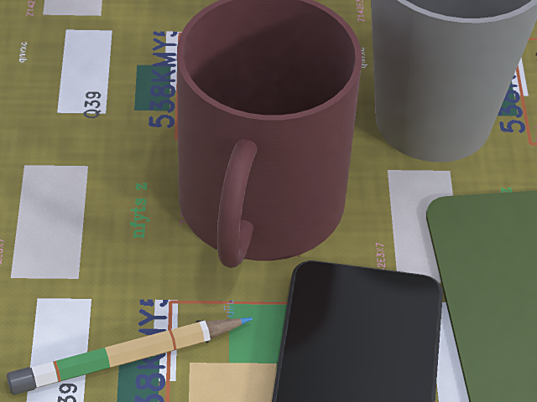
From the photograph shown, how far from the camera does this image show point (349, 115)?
675 mm

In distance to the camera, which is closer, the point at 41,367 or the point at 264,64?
the point at 41,367

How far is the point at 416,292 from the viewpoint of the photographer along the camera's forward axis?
70.0 centimetres

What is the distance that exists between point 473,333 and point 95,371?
0.577 ft

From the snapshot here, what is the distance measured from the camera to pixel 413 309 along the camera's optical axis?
0.694m

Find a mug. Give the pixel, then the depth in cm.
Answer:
[263, 150], 65.9 cm

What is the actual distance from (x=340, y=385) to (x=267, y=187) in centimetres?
9.6

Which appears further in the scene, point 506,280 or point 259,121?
point 506,280

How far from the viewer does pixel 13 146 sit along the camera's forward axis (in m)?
0.762

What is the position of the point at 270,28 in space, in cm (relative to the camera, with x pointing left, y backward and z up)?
(-0.1, -71.3, 8.3)

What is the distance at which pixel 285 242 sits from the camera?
711mm

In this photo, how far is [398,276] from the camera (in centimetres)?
70.6

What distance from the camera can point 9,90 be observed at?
788 mm

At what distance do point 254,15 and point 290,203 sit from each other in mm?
92

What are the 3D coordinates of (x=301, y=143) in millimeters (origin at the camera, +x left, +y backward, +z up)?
(-15, -660, 26)

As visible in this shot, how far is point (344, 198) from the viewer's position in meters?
0.730

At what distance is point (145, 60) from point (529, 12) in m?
0.223

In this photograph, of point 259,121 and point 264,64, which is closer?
point 259,121
